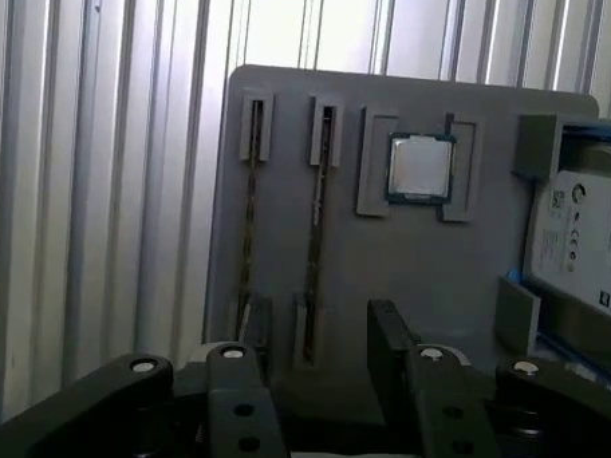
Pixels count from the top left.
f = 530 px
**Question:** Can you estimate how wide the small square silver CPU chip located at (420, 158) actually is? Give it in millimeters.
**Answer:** That'd be about 33 mm.

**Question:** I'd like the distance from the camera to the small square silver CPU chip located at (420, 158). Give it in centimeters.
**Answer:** Roughly 27.8 cm.

